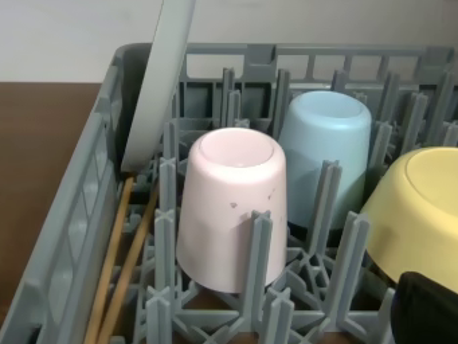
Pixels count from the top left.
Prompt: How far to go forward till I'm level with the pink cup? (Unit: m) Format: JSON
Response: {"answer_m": 0.133}

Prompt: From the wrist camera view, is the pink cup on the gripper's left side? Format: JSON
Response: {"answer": false}

